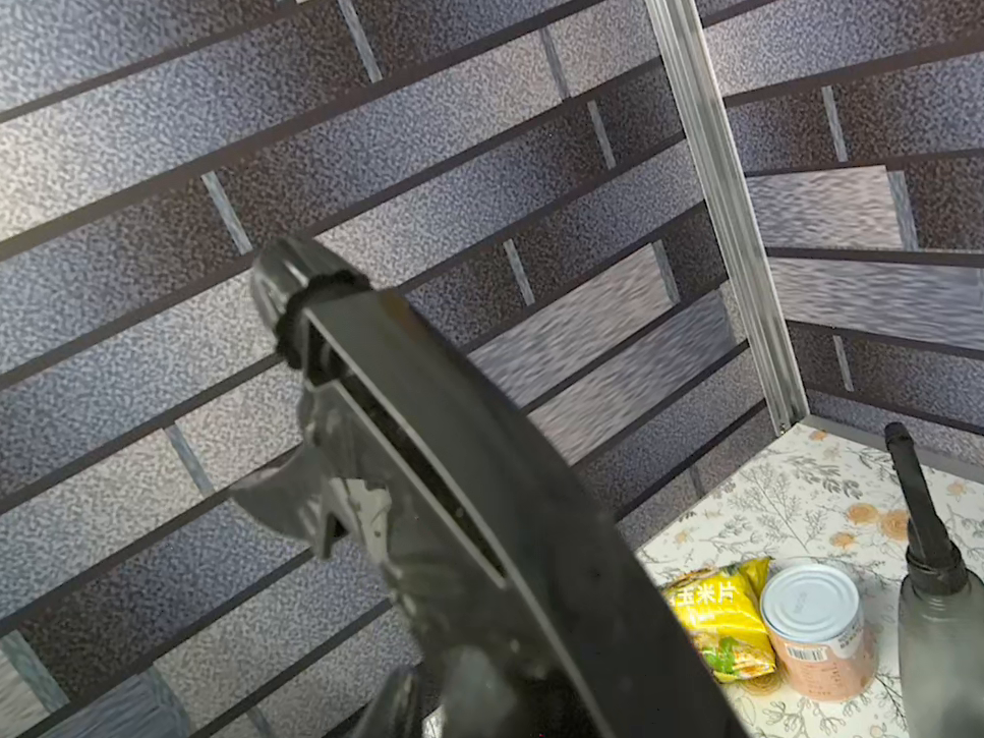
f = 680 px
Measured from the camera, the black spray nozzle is 16 inches away.
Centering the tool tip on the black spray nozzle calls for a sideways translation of 9 inches right.
